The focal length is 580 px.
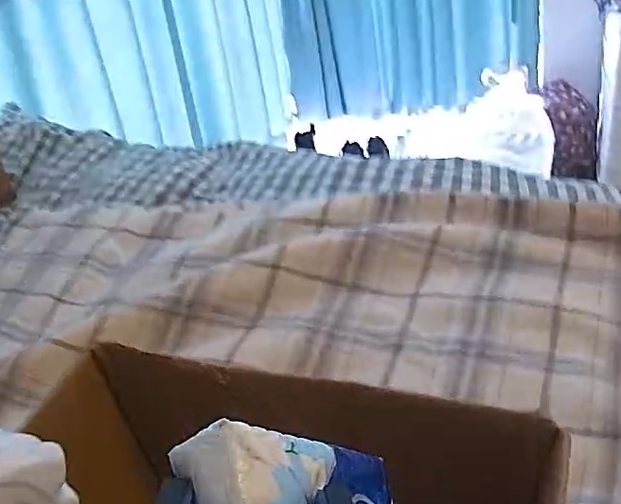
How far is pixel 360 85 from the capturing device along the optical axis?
2362 mm

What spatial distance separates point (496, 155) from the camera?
1529 millimetres

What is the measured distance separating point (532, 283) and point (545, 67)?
1.875m

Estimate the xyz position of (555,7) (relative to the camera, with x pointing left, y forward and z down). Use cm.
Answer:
(-88.2, 184.5, -90.5)

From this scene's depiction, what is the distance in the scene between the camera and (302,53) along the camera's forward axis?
89.76 inches

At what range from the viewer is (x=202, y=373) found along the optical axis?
0.251 meters

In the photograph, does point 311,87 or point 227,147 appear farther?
point 311,87

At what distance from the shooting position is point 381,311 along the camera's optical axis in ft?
1.334

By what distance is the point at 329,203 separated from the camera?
503mm

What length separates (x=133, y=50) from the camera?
52.38 inches

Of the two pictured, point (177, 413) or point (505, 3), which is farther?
point (505, 3)

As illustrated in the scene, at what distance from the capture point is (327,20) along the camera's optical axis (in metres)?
2.208

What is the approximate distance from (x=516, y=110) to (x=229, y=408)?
1.476 metres

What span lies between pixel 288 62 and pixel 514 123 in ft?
3.554

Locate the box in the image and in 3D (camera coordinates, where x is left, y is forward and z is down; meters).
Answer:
(347, 395), at (-0.015, 0.228, 0.057)

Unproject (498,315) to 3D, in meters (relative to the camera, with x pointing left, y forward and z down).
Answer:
(-0.127, 0.379, 0.039)

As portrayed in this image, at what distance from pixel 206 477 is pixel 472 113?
5.251 feet

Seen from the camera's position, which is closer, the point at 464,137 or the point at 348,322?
the point at 348,322
